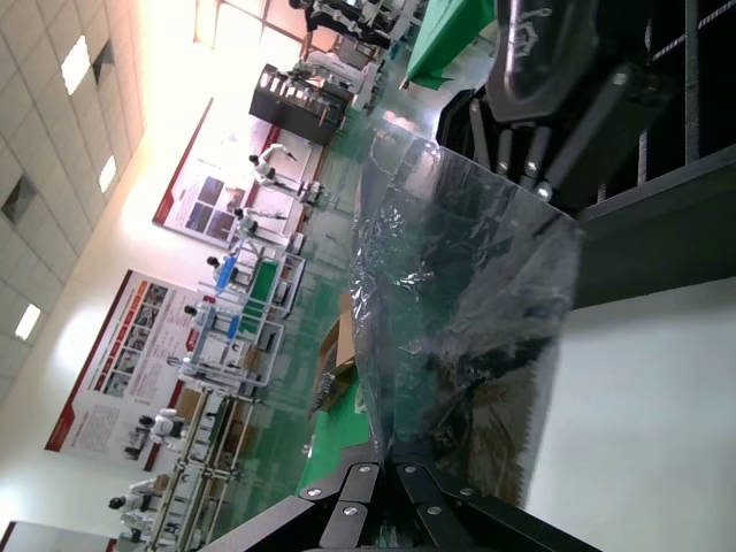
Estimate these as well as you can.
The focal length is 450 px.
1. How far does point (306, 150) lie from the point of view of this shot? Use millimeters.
roughly 8519 millimeters
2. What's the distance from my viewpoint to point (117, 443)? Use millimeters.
roughly 6707 millimeters
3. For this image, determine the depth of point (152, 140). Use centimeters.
roughly 765.6 centimeters
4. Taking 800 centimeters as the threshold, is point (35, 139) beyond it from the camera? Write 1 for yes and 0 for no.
0
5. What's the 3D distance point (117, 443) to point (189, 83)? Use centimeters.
roughly 614.2 centimeters
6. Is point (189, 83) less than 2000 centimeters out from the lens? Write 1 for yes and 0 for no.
1
